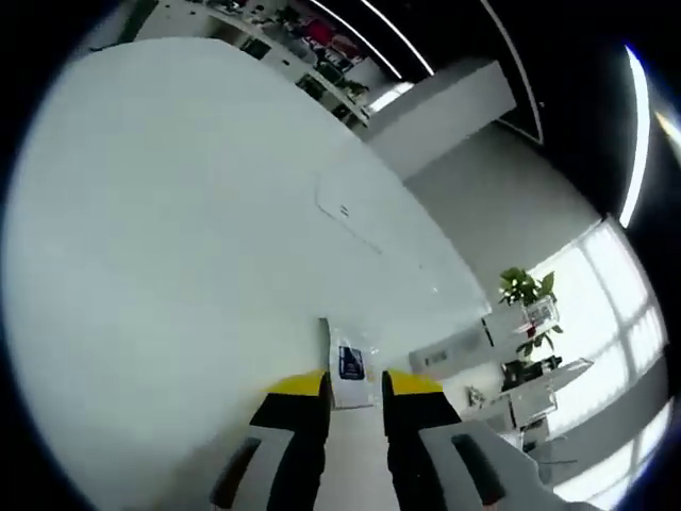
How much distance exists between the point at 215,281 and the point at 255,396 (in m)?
0.063

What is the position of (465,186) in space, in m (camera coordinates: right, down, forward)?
(1.551, -1.105, 2.650)

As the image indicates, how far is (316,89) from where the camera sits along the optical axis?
2.954 metres

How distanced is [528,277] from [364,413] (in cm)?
93.5

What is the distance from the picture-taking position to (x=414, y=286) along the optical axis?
0.330 metres

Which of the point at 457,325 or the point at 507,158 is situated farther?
the point at 507,158

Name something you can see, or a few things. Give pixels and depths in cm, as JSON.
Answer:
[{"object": "small white packet", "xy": [349, 367], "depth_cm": 14.1}]

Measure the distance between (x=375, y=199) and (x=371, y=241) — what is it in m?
0.153

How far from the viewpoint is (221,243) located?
0.387ft

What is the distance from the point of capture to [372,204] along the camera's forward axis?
381mm

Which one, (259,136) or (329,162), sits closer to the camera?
(259,136)

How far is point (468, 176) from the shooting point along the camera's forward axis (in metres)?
2.669

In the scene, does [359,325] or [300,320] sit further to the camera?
[359,325]

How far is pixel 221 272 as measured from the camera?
110 mm

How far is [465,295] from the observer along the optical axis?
0.717m

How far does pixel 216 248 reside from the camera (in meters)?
0.114

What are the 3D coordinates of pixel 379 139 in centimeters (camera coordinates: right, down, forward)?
(30.2, -139.8, 217.0)

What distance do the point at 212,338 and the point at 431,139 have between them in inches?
108.94
